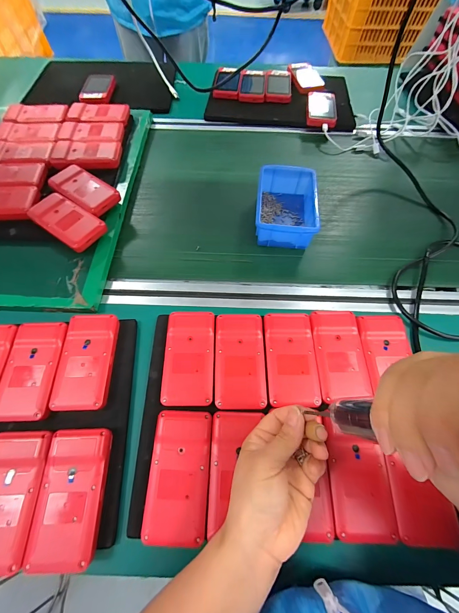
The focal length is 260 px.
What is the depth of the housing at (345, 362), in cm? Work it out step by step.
Opposite edges: (333, 311), (348, 398)
Real span ≈ 11.8 cm
Span in pixels = √((348 − 333)² + (398 − 311)²) = 88 px
Distance = focal length × real span ÷ span in pixels = 260 × 11.8 ÷ 88 = 34.9 cm
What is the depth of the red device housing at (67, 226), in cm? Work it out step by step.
Opposite edges: (39, 202), (95, 241)
Real span ≈ 11.0 cm
Span in pixels = √((95 − 39)² + (241 − 202)²) = 68 px
Distance = focal length × real span ÷ span in pixels = 260 × 11.0 ÷ 68 = 42.1 cm
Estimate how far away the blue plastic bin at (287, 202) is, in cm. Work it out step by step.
Opposite edges: (288, 166), (288, 248)
Real span ≈ 14.2 cm
Span in pixels = 248 − 166 = 82 px
Distance = focal length × real span ÷ span in pixels = 260 × 14.2 ÷ 82 = 45.0 cm
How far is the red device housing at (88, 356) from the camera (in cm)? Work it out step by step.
Opposite edges: (92, 315), (76, 411)
Real span ≈ 12.4 cm
Span in pixels = √((92 − 76)² + (411 − 315)²) = 97 px
Distance = focal length × real span ÷ span in pixels = 260 × 12.4 ÷ 97 = 33.2 cm
